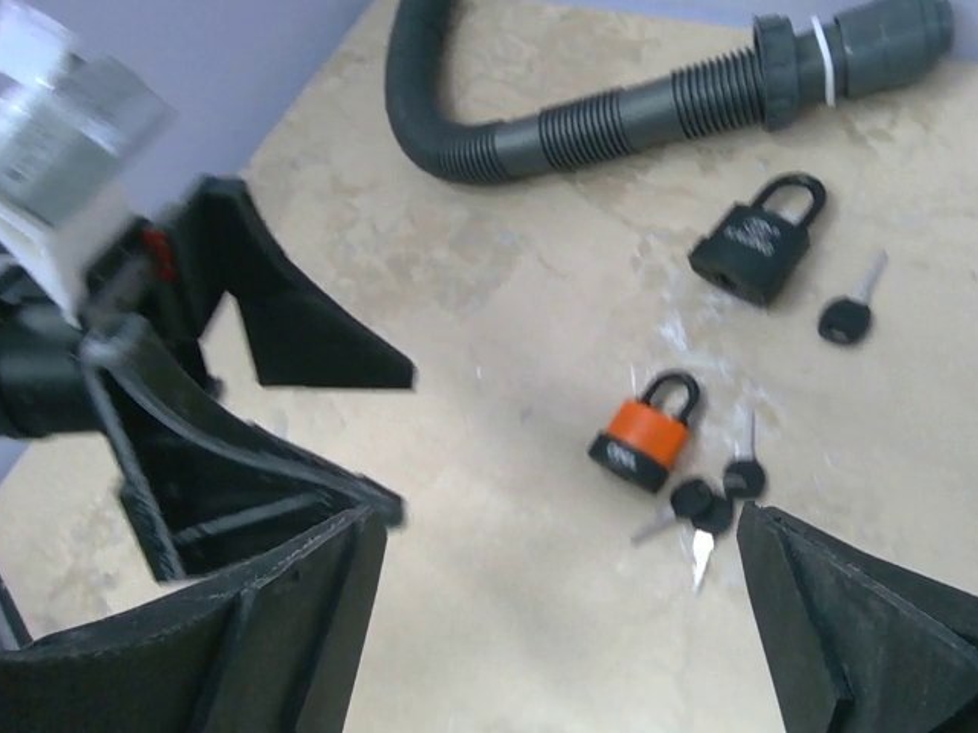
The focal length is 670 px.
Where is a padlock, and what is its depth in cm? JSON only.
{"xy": [746, 255], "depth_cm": 38.8}
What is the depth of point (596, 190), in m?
0.491
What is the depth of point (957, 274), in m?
0.363
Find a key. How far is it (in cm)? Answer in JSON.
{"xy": [844, 316], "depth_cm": 37.3}
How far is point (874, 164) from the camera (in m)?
0.409
